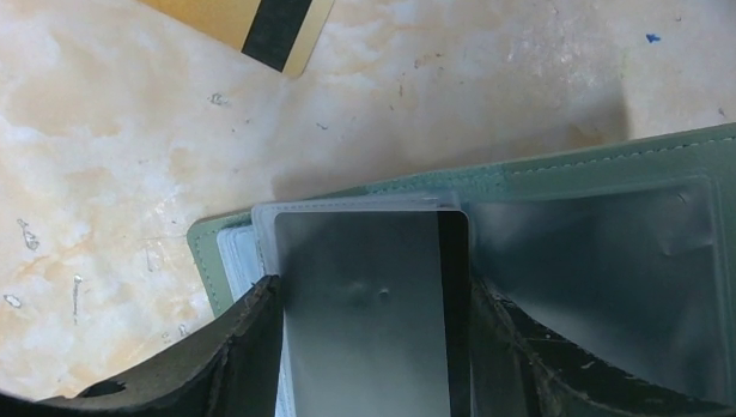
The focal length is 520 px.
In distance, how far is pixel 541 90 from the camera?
147 millimetres

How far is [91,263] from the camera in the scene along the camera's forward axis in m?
0.169

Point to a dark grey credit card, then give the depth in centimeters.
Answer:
[370,332], 15.2 centimeters

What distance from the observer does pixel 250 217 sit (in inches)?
6.33

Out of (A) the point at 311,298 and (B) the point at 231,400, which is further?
(A) the point at 311,298

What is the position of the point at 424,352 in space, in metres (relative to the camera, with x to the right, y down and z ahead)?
(0.017, 0.042, 0.151)

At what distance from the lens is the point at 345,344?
6.07 inches

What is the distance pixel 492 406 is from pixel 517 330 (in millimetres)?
24

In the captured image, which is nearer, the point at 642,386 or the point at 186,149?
the point at 642,386

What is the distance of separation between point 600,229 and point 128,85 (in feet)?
0.449

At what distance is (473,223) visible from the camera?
0.142 metres

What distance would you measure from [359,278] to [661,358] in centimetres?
8.1

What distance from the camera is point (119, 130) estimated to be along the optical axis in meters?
0.156

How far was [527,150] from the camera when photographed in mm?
152

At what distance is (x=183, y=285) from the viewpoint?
169mm

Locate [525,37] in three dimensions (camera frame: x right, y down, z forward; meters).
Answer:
(0.044, -0.047, 0.143)

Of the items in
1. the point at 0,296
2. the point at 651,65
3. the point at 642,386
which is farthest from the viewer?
the point at 0,296
